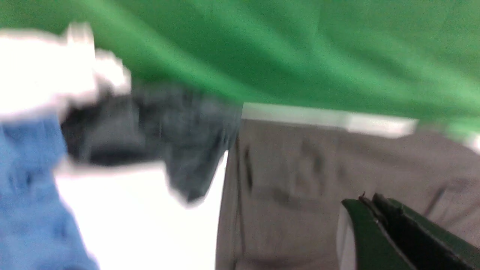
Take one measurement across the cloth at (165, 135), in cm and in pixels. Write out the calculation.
Actual span ≈ 18.1 cm
Edge pixels: (88, 107), (221, 156)
Apparent span = √((221 - 88)² + (156 - 107)²) = 142 px
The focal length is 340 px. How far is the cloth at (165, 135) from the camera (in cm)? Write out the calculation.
Depth = focal length × actual span / apparent span = 340 × 18.1 / 142 = 43.3 cm
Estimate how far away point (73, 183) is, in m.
0.422
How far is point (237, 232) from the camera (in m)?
0.418
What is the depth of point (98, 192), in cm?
41.9
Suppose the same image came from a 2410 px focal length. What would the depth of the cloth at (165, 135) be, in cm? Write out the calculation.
Depth = focal length × actual span / apparent span = 2410 × 18.1 / 142 = 307.2 cm
